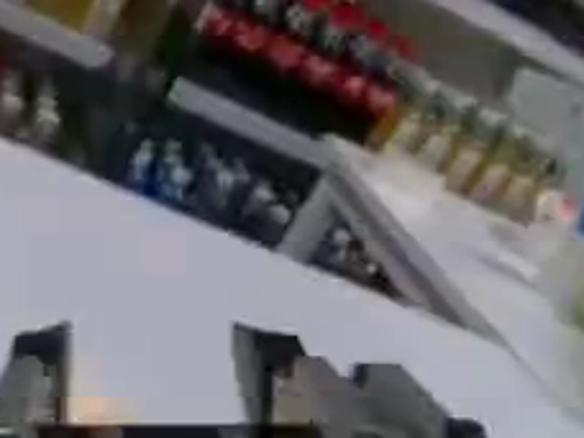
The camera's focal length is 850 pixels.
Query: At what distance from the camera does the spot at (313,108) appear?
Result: Around 158.1 centimeters.
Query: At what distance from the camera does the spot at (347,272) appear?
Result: Around 167.8 centimeters.
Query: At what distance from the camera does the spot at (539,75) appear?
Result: Around 207.5 centimeters.
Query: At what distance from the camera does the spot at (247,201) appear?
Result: Around 158.0 centimeters.
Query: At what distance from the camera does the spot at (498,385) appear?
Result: Around 76.6 centimeters.
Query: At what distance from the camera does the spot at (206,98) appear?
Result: Around 143.2 centimeters.
